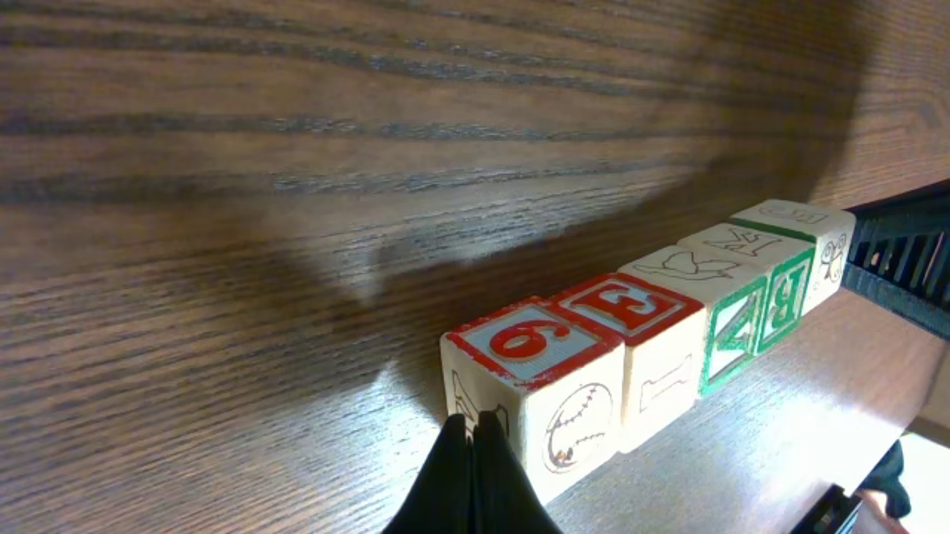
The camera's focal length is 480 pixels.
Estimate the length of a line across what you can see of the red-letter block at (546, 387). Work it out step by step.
Real size ≈ 4.2 cm
Endpoints: (478, 321), (613, 452)
Apparent size = sqrt((613 - 478)^2 + (452 - 321)^2) = 188 px
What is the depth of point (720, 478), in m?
0.247
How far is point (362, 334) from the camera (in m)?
0.098
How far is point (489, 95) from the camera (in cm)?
10.0
